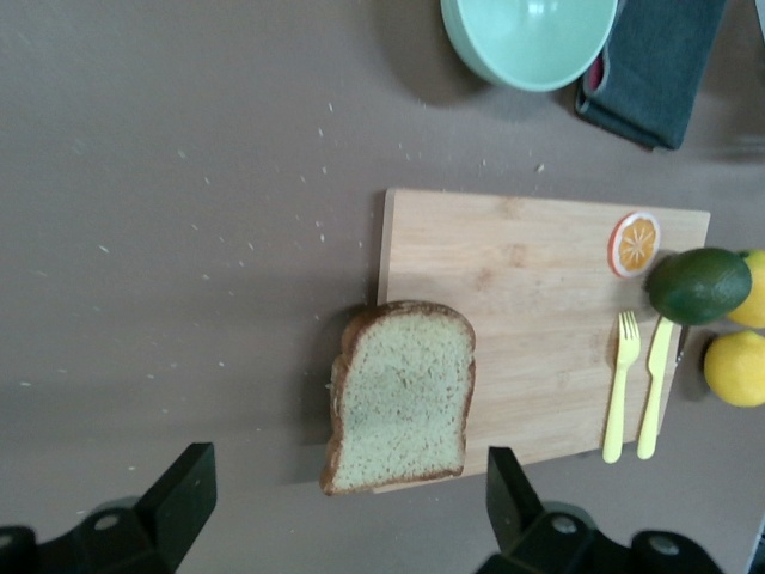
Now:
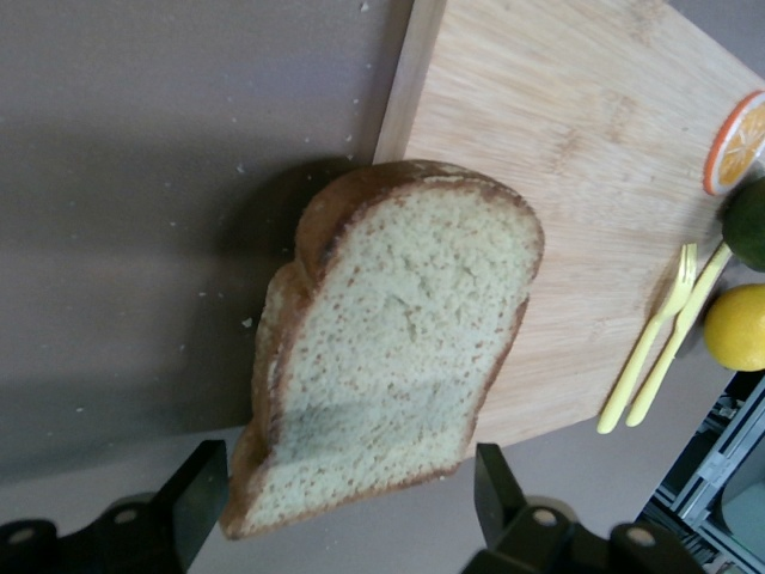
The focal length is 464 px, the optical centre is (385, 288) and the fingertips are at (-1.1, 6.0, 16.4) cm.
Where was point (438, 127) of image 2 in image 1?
[401, 286]
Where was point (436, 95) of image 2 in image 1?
[396, 272]
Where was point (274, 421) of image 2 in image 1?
[339, 428]
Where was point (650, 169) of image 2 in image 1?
[557, 274]
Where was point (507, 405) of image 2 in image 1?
[501, 434]
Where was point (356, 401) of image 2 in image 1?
[380, 420]
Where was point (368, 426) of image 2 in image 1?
[391, 435]
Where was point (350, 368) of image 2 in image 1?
[373, 402]
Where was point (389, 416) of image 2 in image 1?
[402, 430]
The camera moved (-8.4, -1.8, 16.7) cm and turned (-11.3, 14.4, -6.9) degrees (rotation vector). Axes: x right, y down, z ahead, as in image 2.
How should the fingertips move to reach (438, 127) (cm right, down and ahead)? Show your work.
In image 1: (401, 286)
Lens distortion: small
Without the rotation = (401, 286) rotated by (11.3, -14.4, 6.9) degrees = (288, 187)
Shift in x = 288 - 438 = -150 px
Pixels from centre = 288 - 385 = -97 px
Depth = (focal length × move right - pixels from centre × move ahead) / shift = (464 × (-8.4) - (-97) × 16.7) / (-150) = (-3897.6 - (-1619.9)) / (-150) = -2277.7 / (-150) = 15.2 cm
Right of the camera = (x - centre x) × depth / focal length = (438 - 385) × 15.2 / 464 = 1.7 cm
Down from the camera = (y - centre y) × depth / focal length = (127 - 288) × 15.2 / 464 = -5.3 cm
Offset = (right, down, depth) - fingertips = (1.7, -5.3, 15.2) - (-1.1, 6.0, 16.4) = (2.8, -11.3, -1.2) cm
If I closed now, would that point be between the fingertips? no
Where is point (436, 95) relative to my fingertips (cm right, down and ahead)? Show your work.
In image 1: (396, 272)
Lens distortion: small
Without the rotation = (396, 272) rotated by (11.3, -14.4, 6.9) degrees = (284, 171)
Shift in x = 284 - 436 = -152 px
Pixels from centre = 284 - 385 = -101 px
Depth = (focal length × move right - pixels from centre × move ahead) / shift = (464 × (-8.4) - (-101) × 16.7) / (-152) = (-3897.6 - (-1686.7)) / (-152) = -2210.9 / (-152) = 14.5 cm
Right of the camera = (x - centre x) × depth / focal length = (436 - 385) × 14.5 / 464 = 1.6 cm
Down from the camera = (y - centre y) × depth / focal length = (95 - 288) × 14.5 / 464 = -6.0 cm
Offset = (right, down, depth) - fingertips = (1.6, -6.0, 14.5) - (-1.1, 6.0, 16.4) = (2.7, -12.0, -1.9) cm
If I closed now, would that point be between the fingertips? no
